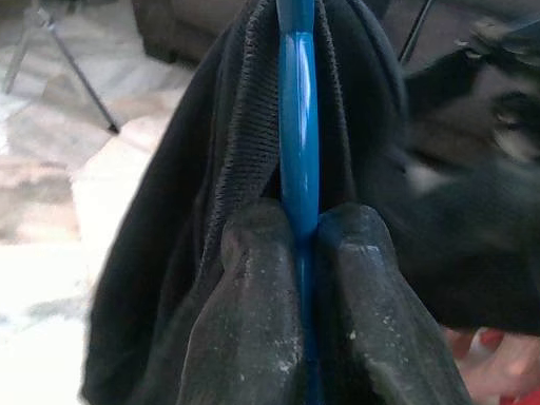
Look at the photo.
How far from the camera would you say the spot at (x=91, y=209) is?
About 103.3 centimeters
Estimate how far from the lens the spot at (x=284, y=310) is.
About 6.0 centimeters
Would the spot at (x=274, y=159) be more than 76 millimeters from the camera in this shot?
Yes
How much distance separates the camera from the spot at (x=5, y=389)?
About 72.2 centimeters
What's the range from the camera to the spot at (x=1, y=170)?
About 106.9 centimeters
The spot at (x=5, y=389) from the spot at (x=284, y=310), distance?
About 86.5 centimeters
